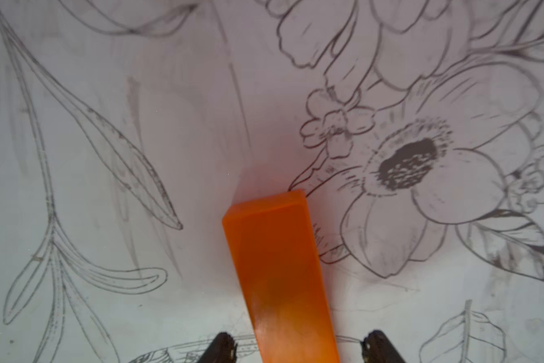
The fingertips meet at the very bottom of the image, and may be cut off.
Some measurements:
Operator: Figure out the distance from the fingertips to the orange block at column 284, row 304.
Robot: Approximately 0.015 m.
